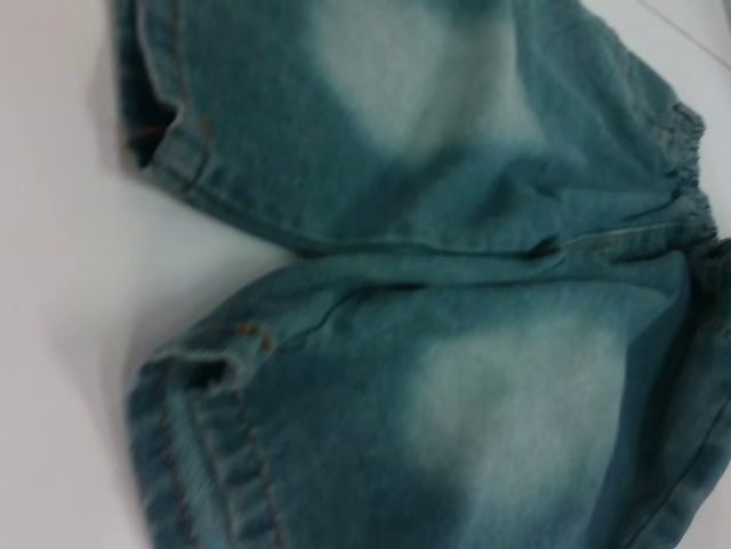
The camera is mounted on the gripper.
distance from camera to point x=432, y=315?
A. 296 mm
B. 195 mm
A
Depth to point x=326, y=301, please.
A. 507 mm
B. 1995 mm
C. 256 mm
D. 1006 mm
C
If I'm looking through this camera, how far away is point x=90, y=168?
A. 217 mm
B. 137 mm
A
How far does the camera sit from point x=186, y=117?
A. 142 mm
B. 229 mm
B
